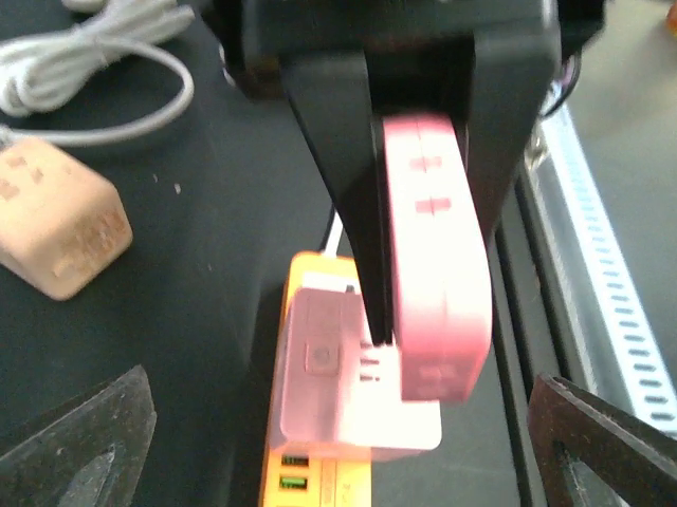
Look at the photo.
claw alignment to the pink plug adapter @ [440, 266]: 1.8 cm to the right; 3.6 cm up.
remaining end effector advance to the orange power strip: 5.0 cm.
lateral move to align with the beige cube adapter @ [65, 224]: 13.5 cm to the left.
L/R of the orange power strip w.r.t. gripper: Left.
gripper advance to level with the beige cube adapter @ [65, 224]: 11.3 cm.
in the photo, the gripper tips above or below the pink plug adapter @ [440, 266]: Below.
